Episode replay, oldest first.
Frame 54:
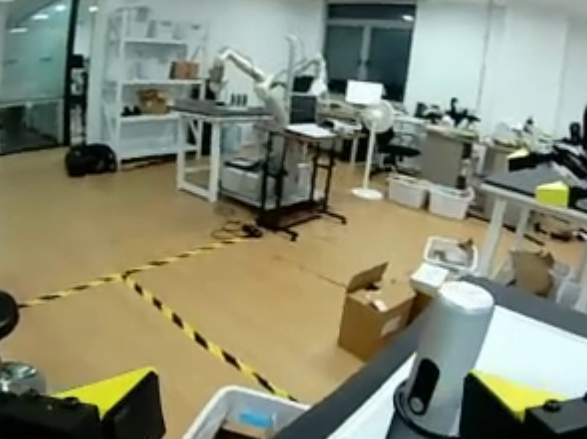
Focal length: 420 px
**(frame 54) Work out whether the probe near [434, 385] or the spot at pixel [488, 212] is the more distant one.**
spot at pixel [488, 212]

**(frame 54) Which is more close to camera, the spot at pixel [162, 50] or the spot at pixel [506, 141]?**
spot at pixel [506, 141]

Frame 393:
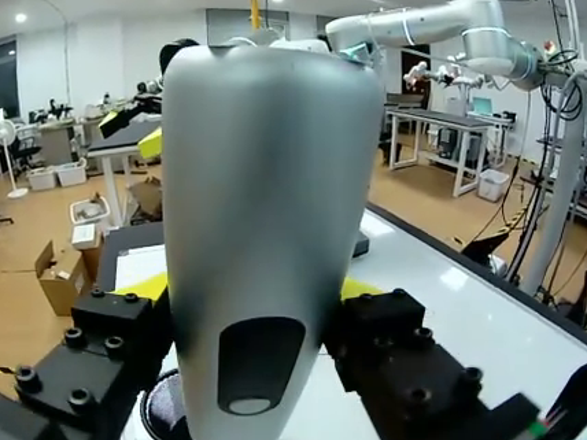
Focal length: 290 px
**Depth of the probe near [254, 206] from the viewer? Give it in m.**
0.06

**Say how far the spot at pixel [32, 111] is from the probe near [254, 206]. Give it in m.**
5.68

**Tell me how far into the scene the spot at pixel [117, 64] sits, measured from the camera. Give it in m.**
3.60

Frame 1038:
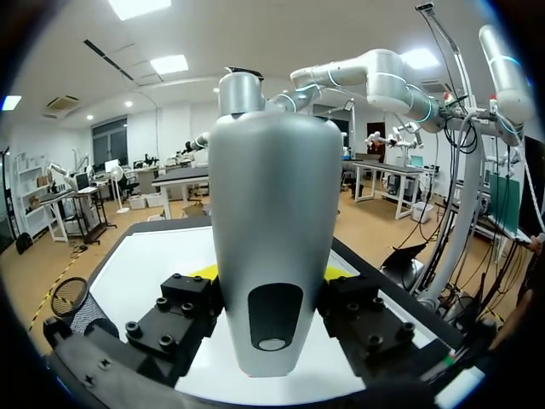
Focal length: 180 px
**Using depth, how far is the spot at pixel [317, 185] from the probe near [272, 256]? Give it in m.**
0.03

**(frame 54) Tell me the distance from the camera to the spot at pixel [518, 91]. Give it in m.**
4.45

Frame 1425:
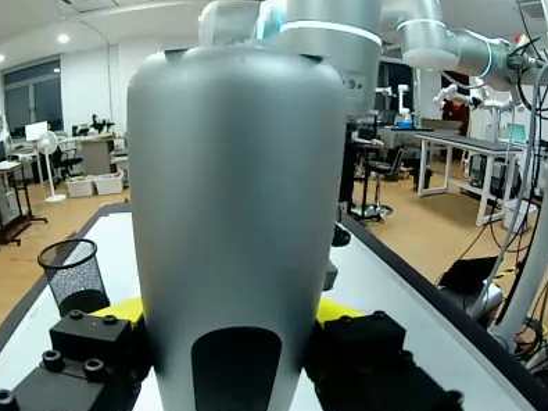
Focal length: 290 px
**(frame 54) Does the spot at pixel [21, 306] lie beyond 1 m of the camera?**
yes

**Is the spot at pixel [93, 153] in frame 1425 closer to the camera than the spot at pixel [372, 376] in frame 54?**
no

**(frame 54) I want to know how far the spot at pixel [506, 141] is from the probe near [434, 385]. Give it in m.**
4.19

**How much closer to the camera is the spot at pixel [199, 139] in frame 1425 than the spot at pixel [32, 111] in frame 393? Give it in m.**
3.13

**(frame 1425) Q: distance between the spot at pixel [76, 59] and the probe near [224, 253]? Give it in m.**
6.23

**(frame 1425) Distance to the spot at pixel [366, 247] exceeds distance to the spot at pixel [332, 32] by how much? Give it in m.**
0.34

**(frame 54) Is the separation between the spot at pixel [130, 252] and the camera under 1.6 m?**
no

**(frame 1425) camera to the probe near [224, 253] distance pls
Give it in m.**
0.07

